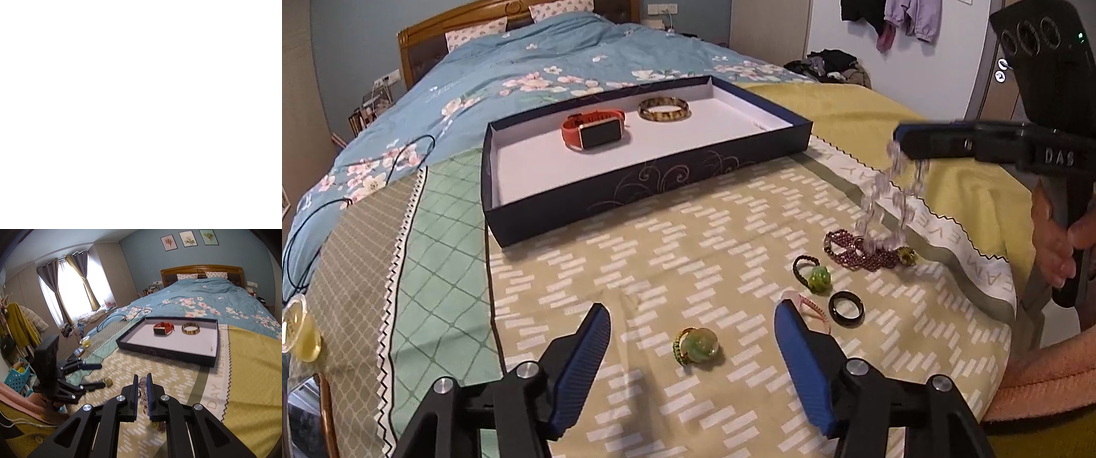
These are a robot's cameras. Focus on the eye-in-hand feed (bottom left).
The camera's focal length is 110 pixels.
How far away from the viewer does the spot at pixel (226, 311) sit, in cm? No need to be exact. 58 cm
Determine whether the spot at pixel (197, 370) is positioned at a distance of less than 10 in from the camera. Yes
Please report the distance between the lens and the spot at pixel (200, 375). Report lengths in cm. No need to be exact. 20 cm
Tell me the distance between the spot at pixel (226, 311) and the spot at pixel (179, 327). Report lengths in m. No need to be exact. 0.58 m
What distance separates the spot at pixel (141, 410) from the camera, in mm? 177 mm
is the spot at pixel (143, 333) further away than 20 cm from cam Yes
